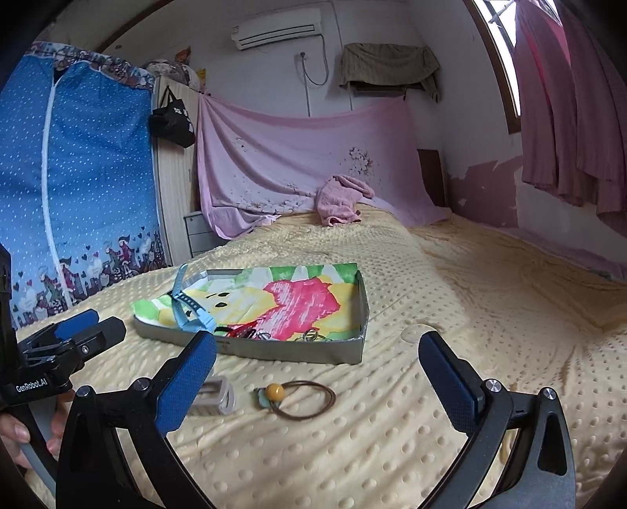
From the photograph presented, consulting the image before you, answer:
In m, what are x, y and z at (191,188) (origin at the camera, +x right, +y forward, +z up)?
(-0.914, 1.547, 0.557)

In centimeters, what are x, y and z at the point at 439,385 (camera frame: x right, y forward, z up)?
(5.0, 7.9, -4.9)

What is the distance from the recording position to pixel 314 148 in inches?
64.88

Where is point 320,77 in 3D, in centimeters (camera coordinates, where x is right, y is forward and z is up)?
(4.2, 152.9, 152.1)

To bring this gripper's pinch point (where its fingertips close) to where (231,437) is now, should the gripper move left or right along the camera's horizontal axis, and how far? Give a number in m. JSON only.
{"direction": "left", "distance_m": 0.072}

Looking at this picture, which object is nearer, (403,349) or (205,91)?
(403,349)

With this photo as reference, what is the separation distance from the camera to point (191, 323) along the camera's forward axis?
0.309 meters

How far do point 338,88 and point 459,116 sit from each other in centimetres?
95.8

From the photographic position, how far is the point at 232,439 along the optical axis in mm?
153

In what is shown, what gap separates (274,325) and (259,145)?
5.479 feet

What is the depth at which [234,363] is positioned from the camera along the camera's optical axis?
256 mm

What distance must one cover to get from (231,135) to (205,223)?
0.748 meters

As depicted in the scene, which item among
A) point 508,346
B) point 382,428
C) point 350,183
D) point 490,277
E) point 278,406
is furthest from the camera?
point 350,183

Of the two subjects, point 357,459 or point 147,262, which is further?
point 147,262

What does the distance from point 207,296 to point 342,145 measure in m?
1.576

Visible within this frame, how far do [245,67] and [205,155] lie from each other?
952mm

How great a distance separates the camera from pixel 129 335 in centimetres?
29.4

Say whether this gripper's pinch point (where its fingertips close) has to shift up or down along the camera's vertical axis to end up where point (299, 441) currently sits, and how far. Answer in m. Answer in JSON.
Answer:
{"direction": "down", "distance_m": 0.103}

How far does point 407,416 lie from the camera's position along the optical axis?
16.7 centimetres

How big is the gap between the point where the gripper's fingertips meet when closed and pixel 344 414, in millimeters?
109

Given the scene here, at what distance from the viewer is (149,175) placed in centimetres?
106.8

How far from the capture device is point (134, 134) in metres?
0.891

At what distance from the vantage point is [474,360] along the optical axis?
0.728 feet

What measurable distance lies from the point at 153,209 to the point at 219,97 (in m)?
1.260

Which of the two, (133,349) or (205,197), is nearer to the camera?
(133,349)

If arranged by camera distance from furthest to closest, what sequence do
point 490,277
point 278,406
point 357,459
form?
1. point 490,277
2. point 278,406
3. point 357,459

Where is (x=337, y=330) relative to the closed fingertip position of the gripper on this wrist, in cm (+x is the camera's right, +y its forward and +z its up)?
(2.9, 18.6, -5.3)
